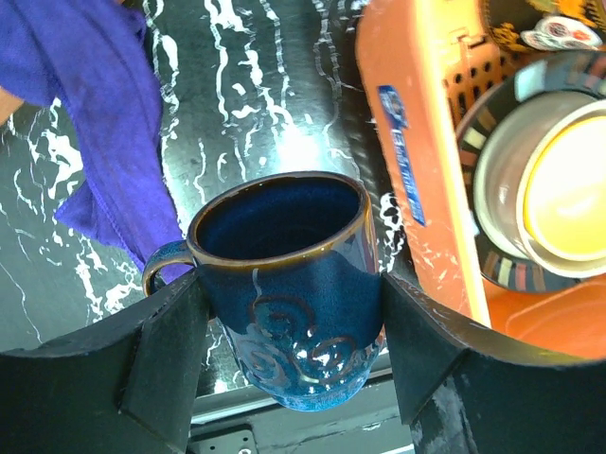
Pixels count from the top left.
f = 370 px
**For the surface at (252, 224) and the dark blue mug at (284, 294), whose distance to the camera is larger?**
the surface at (252, 224)

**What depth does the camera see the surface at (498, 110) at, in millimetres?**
317 millimetres

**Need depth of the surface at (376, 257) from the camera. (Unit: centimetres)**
13.0 centimetres

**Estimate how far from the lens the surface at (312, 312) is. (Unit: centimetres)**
11.0 centimetres

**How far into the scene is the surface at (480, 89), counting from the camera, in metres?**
0.357 metres

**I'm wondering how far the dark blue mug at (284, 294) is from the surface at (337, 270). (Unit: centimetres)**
1.7 centimetres

